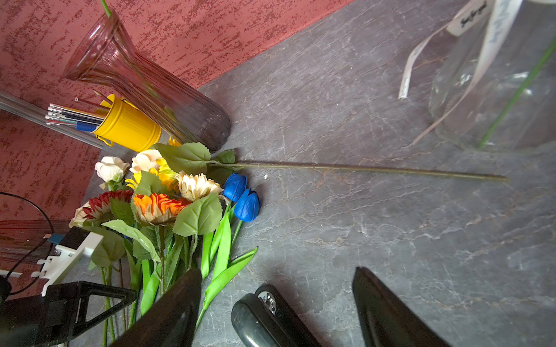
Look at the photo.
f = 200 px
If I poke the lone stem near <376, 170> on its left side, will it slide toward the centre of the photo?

no

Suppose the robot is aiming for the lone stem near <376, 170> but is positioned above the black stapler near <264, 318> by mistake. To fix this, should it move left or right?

right

